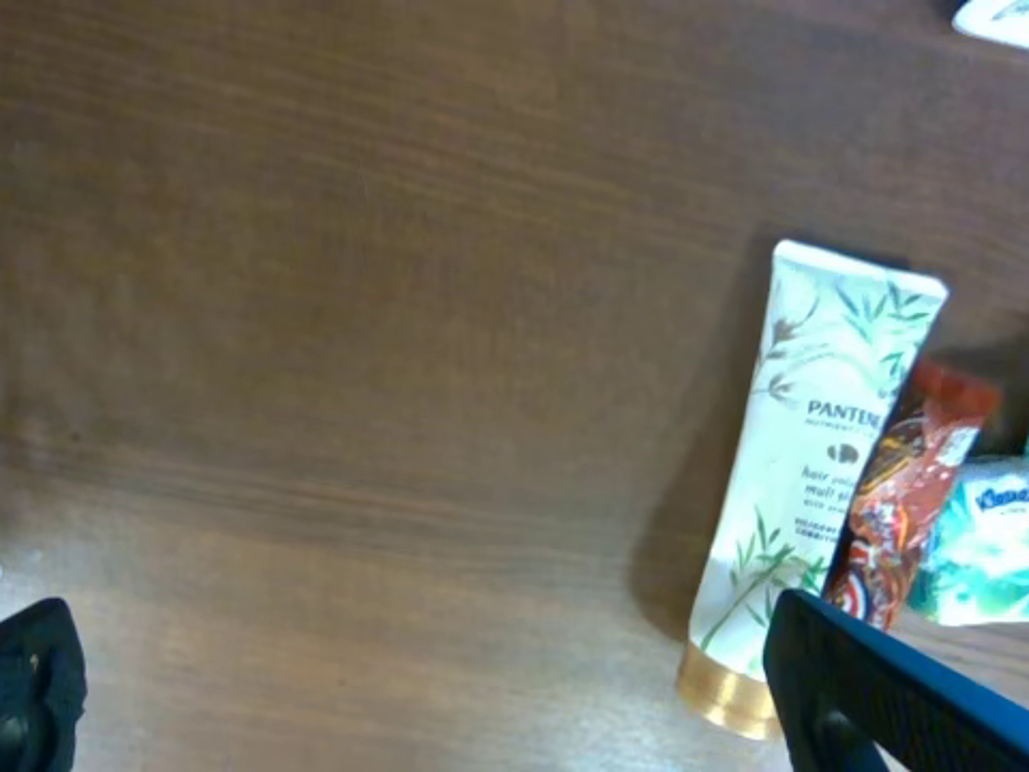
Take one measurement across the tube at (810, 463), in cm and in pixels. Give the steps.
True span ~ 21.3 cm
Opposite edges: (740, 732), (863, 263)
Span in pixels = sqrt((863 - 740)**2 + (732 - 263)**2) = 485 px
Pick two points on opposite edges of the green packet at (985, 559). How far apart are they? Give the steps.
True span ~ 7.7 cm
Opposite edges: (977, 623), (999, 459)
Span in pixels = sqrt((999 - 977)**2 + (623 - 459)**2) = 165 px
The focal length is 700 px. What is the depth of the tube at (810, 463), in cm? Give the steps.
Distance from the camera = focal length * true span / span in pixels = 700 * 21.3 / 485 = 30.7 cm
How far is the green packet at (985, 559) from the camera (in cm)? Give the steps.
Distance from the camera = focal length * true span / span in pixels = 700 * 7.7 / 165 = 32.7 cm
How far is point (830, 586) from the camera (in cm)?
31.7
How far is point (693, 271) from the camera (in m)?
0.31
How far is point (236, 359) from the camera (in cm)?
32.0
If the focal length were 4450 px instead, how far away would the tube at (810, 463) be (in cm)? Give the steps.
Distance from the camera = focal length * true span / span in pixels = 4450 * 21.3 / 485 = 195.4 cm
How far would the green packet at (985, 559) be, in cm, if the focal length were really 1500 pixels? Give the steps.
Distance from the camera = focal length * true span / span in pixels = 1500 * 7.7 / 165 = 70.0 cm
